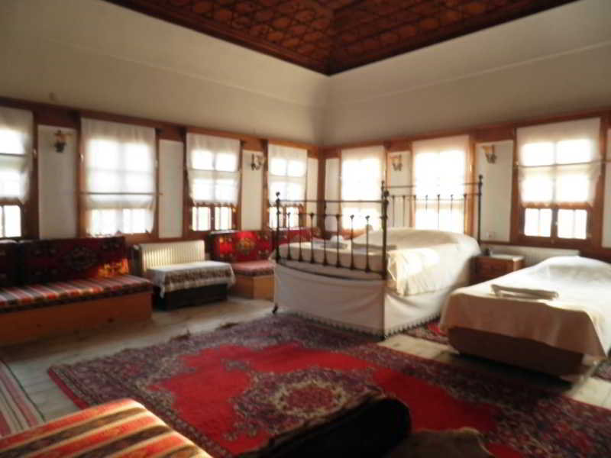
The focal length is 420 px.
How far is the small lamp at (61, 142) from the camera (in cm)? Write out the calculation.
Edge pixels: (61, 129), (58, 153)
True size ≈ 25.7 cm
Size in pixels = √((61 − 58)² + (153 − 129)²) = 24 px
Distance = focal length × true size / size in pixels = 420 × 25.7 / 24 = 449.8 cm
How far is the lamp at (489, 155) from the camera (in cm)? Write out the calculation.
Edge pixels: (489, 144), (492, 164)
True size ≈ 24.3 cm
Size in pixels = √((492 − 489)² + (164 − 144)²) = 20 px
Distance = focal length × true size / size in pixels = 420 × 24.3 / 20 = 510.3 cm
